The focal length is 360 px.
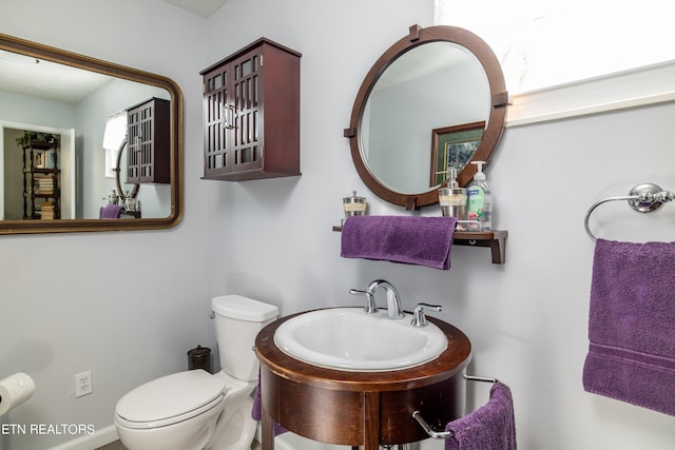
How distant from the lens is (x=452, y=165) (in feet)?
4.02

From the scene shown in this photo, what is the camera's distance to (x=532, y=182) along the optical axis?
1.07m

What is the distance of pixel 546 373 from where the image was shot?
3.41ft

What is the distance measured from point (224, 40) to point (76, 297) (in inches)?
67.0

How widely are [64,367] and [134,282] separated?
0.51 meters

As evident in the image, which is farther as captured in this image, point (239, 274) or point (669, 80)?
point (239, 274)

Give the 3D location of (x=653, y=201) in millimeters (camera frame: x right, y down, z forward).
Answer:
(745, -55, 855)

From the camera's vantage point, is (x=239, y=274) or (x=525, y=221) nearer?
(x=525, y=221)

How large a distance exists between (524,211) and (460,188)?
7.8 inches

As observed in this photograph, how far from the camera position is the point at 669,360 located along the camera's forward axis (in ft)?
2.48

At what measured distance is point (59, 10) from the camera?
181 centimetres

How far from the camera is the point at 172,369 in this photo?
7.41 ft

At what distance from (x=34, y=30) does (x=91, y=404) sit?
1917 mm

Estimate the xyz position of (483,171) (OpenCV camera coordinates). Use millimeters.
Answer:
(469, -173, 1166)

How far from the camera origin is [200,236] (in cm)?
239

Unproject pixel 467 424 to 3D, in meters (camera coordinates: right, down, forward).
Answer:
(0.28, 0.43, 0.79)

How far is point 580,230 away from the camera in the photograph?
0.98 meters

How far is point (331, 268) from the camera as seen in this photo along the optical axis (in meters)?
1.65

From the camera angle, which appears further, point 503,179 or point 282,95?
point 282,95

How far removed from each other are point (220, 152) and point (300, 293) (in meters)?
0.82

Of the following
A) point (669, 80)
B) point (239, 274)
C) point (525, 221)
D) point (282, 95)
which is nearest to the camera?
point (669, 80)

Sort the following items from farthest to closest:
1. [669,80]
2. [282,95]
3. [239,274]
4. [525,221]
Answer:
[239,274] > [282,95] > [525,221] > [669,80]

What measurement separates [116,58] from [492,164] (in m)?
2.05
